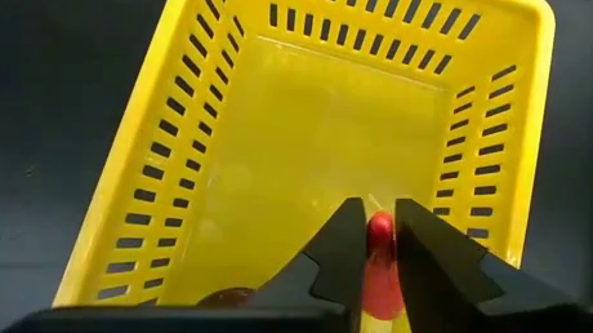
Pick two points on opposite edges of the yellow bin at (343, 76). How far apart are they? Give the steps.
Physical span ≈ 11.6 cm
Opposite edges: (128, 105), (533, 168)
Span in the image = √((533 - 128)² + (168 - 105)²) = 410 px
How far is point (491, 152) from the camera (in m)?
0.14
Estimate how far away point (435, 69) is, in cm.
17.1
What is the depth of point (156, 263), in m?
0.14
